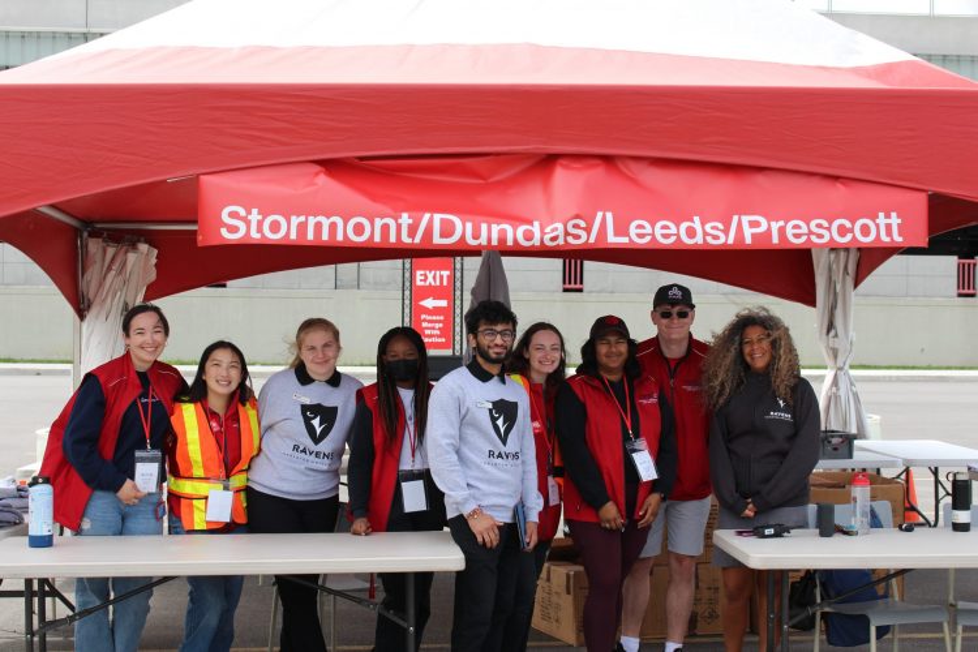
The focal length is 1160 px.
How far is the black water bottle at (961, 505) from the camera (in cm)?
525.8
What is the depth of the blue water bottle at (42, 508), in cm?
466.4
